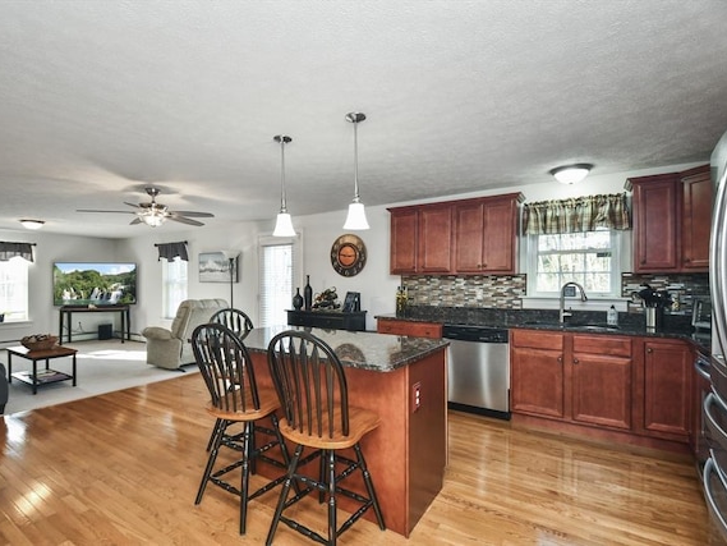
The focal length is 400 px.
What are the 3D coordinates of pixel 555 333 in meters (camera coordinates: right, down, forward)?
(1.69, 0.53, 3.56)

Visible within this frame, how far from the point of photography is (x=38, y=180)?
387cm

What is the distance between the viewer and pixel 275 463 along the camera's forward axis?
92.6 inches

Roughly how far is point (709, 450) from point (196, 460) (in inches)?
120

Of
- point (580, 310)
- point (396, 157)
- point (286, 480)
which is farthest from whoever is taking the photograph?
point (580, 310)

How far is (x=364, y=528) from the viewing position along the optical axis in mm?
2173

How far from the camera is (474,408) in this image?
3.99 meters

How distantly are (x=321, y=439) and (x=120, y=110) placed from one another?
219 centimetres

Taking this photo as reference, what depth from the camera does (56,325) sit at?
8.17m

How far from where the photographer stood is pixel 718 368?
5.40 ft

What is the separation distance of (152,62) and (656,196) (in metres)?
3.85

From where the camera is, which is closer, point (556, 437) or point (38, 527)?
point (38, 527)

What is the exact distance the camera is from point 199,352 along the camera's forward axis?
2.42 m

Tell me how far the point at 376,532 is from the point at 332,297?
3.55 metres

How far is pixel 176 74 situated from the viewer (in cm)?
193

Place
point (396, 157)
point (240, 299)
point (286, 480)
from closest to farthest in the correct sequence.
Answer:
point (286, 480) < point (396, 157) < point (240, 299)

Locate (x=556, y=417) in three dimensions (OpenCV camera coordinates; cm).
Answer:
(169, 127, 354)

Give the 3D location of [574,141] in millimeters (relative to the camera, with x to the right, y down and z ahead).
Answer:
(1544, -965, 2971)

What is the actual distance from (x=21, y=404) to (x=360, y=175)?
4.34 meters

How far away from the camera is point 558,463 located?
2.99 metres

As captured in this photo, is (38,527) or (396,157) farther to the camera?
(396,157)

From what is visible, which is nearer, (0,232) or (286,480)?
(286,480)

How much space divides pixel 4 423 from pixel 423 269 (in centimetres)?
439
